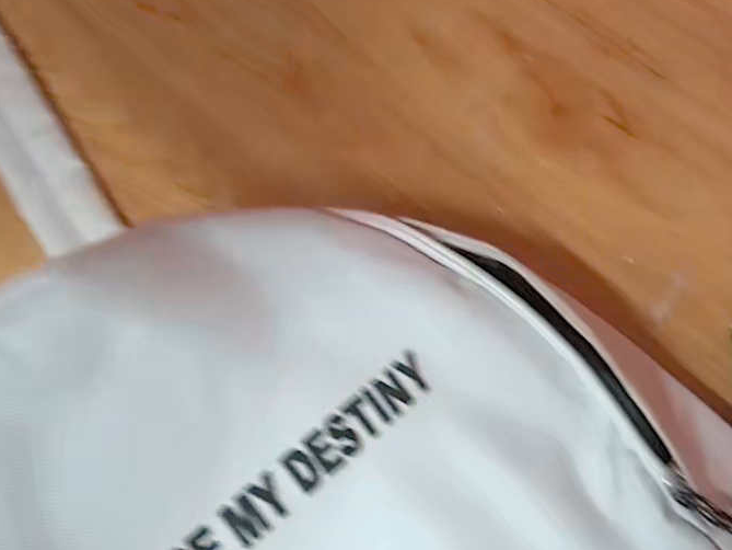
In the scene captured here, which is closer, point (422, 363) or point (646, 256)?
point (422, 363)

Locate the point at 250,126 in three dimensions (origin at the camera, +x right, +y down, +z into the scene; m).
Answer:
(-0.061, -0.077, 0.452)

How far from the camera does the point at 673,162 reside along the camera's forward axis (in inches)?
15.48

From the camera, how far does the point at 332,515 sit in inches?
11.34

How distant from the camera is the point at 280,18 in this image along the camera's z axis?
0.49 meters

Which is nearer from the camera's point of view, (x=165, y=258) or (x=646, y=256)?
(x=165, y=258)

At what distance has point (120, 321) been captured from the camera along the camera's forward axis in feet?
0.95

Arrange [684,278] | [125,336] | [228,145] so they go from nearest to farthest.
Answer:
[125,336]
[684,278]
[228,145]

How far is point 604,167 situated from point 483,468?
7.39 inches

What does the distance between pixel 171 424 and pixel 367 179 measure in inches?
7.18

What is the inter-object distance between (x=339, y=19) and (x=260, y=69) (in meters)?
0.06

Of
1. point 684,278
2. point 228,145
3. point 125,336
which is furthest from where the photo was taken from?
point 228,145

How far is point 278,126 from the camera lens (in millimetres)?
449

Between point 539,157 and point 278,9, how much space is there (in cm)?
19.5

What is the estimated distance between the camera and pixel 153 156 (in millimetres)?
451

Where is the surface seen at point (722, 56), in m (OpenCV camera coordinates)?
(0.215, -0.123, 0.425)

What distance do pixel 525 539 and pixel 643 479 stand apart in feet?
0.18

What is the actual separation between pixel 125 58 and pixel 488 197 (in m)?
0.24

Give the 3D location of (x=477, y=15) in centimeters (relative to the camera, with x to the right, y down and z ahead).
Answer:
(7.3, -14.9, 47.1)

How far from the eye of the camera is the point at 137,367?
0.943 feet

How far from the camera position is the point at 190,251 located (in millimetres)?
307

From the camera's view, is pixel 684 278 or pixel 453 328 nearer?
pixel 453 328

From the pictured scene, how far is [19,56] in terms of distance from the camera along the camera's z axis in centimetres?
50.8
